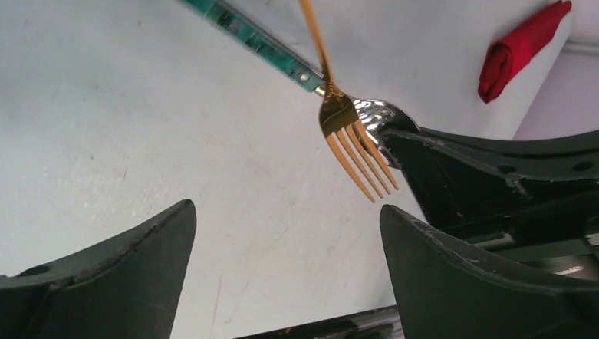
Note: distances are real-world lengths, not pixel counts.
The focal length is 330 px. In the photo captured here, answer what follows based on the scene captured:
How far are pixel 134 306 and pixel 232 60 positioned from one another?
0.500 feet

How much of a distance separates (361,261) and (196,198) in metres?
0.300

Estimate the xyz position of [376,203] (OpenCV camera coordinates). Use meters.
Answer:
(0.095, 0.043, 0.413)

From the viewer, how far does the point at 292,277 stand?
34.7cm

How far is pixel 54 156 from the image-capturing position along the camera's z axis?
154 mm

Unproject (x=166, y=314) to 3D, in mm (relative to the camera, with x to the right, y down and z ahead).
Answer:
(-46, 50, 111)

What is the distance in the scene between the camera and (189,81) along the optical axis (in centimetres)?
18.7

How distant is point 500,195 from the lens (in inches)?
7.66

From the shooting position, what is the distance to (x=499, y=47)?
460mm

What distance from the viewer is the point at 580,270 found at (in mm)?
184

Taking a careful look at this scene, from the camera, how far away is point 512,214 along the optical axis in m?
0.193

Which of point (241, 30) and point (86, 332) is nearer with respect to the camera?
point (86, 332)

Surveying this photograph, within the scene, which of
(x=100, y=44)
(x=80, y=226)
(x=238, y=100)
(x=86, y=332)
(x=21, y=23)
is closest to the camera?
(x=86, y=332)

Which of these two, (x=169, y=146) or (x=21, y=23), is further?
(x=169, y=146)

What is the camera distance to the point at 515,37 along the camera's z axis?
18.49 inches

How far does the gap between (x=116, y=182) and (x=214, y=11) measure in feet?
0.356

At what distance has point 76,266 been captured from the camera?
0.076 metres

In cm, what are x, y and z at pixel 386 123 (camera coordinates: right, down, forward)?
(5.8, -3.1, 22.4)

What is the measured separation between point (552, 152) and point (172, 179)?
0.731 feet

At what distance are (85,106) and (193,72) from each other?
0.058m

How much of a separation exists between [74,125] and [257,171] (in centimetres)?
12.5

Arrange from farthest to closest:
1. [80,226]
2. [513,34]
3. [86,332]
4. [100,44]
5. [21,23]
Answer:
[513,34] → [80,226] → [100,44] → [21,23] → [86,332]

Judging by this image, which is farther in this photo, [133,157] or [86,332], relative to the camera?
[133,157]
